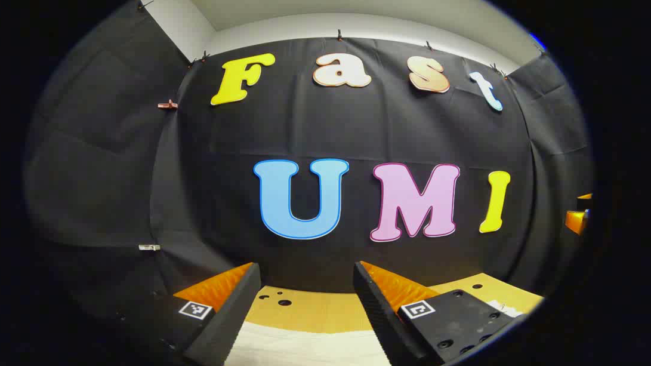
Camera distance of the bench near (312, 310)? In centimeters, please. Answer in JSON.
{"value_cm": 59}
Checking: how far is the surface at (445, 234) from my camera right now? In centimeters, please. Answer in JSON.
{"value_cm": 60}
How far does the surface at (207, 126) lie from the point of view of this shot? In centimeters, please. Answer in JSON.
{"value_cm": 65}
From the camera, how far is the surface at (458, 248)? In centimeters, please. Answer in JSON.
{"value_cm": 59}
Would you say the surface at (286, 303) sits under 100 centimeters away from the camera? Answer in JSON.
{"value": true}
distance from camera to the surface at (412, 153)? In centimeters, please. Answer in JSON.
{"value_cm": 61}
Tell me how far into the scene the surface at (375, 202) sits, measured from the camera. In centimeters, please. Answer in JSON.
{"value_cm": 62}
